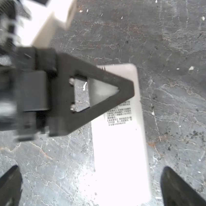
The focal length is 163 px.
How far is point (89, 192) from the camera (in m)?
0.250
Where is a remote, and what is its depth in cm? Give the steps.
Pixel: (120, 156)
Edges: (92, 139), (145, 135)
Apparent size = sqrt((145 - 92)^2 + (139 - 135)^2) = 53 px
Real size ≈ 5.3 cm
Distance from the camera = focal length * real size / apparent size = 163 * 5.3 / 53 = 16.3 cm
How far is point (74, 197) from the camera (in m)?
0.258
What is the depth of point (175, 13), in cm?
24.7
